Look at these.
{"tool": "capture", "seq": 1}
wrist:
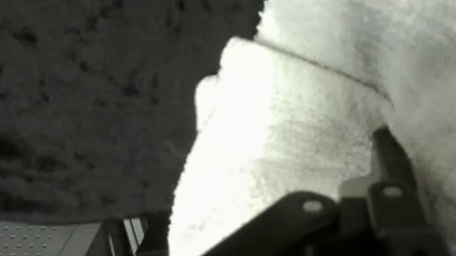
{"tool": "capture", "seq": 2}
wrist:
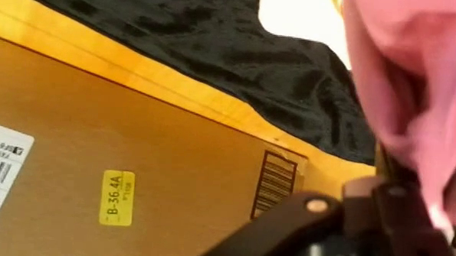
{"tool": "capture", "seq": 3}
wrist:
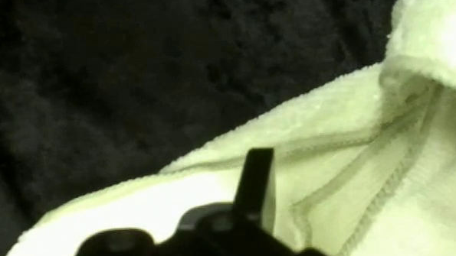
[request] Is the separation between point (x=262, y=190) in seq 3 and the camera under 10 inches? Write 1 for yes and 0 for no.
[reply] 1
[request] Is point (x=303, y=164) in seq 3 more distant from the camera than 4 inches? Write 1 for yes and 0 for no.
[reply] 1
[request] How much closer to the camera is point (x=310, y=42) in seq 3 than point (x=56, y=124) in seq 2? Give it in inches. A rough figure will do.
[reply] 11 inches
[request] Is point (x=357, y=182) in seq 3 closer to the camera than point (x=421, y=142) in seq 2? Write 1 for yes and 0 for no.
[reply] 0
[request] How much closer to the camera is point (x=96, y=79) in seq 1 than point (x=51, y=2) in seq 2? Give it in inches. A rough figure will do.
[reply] 9 inches
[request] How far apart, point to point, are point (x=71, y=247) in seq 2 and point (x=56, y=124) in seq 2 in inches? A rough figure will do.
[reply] 4 inches
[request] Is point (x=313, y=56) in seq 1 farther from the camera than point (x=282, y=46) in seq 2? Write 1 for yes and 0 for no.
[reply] 0
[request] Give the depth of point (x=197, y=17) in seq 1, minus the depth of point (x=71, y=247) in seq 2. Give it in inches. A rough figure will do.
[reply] -10 inches
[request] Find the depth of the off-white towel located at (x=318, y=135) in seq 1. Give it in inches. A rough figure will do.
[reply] 6 inches
